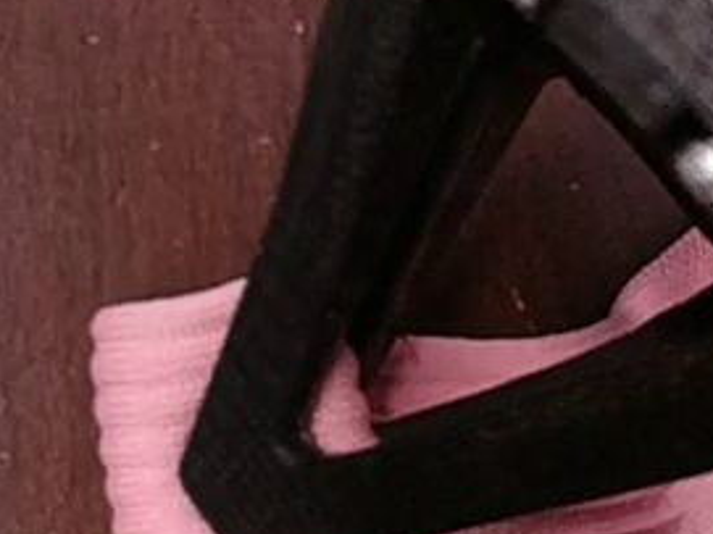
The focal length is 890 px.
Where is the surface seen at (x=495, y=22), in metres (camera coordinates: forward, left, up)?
(0.072, -0.012, 0.020)

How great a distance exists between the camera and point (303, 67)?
0.437 feet

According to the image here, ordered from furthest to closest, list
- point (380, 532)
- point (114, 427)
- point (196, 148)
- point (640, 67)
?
point (196, 148)
point (114, 427)
point (380, 532)
point (640, 67)

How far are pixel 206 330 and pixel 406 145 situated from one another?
42 millimetres

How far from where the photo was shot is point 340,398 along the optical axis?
91mm

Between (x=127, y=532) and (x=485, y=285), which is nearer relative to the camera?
(x=127, y=532)

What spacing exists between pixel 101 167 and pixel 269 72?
30mm

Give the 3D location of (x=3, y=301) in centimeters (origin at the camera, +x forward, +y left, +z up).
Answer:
(11.0, 4.6, -0.4)

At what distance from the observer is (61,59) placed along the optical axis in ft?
0.400

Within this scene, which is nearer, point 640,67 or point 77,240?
point 640,67

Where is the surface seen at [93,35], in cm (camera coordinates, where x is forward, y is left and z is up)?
(12.4, 3.8, 3.4)

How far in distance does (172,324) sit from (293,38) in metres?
0.052

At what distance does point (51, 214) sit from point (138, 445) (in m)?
0.035

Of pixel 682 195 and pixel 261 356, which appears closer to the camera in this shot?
pixel 682 195

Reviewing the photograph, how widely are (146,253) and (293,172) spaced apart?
0.045 m

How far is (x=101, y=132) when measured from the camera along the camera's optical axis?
121 mm

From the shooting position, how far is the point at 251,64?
131 mm

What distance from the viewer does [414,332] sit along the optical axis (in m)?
0.126

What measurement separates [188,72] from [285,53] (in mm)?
16

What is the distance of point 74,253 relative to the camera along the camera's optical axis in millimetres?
115

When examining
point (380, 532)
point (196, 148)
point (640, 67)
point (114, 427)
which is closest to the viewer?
point (640, 67)

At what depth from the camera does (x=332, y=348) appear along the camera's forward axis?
84 mm

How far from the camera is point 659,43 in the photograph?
0.056 metres
